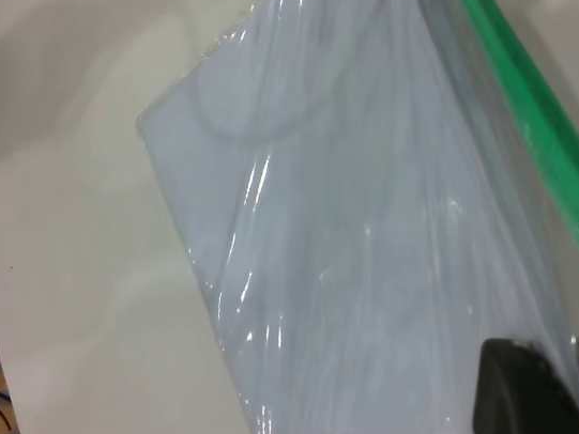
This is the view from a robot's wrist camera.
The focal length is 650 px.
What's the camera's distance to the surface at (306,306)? Looks like 31.8 cm.
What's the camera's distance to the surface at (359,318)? Looks like 30.0 cm.
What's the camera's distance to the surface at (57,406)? Looks like 38.7 cm.
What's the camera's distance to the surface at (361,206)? Looks like 31.3 cm.
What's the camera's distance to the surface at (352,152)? Looks like 32.1 cm.
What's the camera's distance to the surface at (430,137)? Looks like 29.4 cm.
